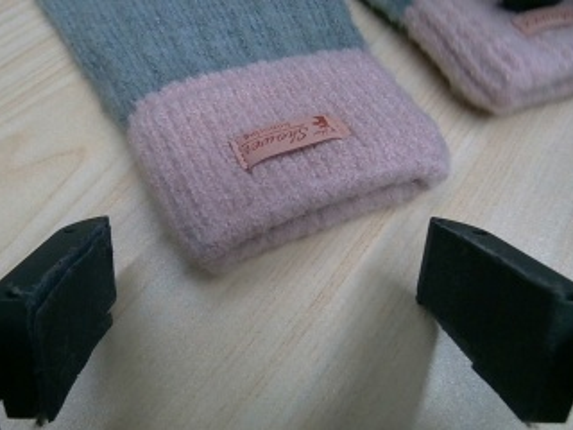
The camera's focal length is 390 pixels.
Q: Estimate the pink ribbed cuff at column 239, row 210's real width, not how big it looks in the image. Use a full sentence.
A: The real width of the pink ribbed cuff at column 239, row 210 is roughly 7.9 centimetres.
